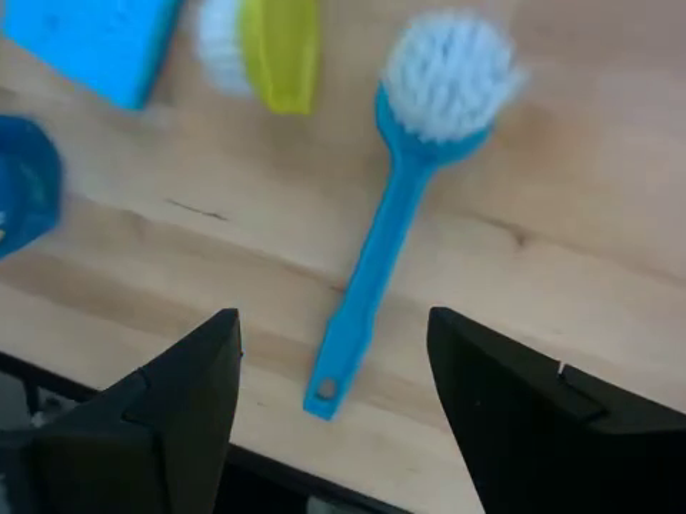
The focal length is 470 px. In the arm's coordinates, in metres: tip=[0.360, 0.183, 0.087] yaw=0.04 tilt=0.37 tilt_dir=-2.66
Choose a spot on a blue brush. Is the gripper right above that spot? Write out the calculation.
Blue brush: pixel (396, 214)
Going straight down, the gripper lands at: (400, 201)
Gap right in the picture ≈ 0.000 m
Gap up in the picture ≈ -0.007 m
Picture right, in the arm's axes = (cos(yaw), sin(yaw)) = (cos(0.04), sin(0.04)) = (0.999, 0.040)
Picture up, in the arm's axes = (-sin(yaw), cos(yaw)) = (-0.040, 0.999)
Move = gap right × picture right + gap up × picture up = 0.000 × (0.999, 0.040) + (-0.007) × (-0.040, 0.999) = (0.000, -0.007) m
Goal = tip + move = (0.360, 0.183) + (0.000, -0.007) = (0.360, 0.176) m
Distance to move = √(0.000² + (-0.007)²) = 0.007 m
Lined up (within 0.02 m)? 0.007 < 0.02, so yes
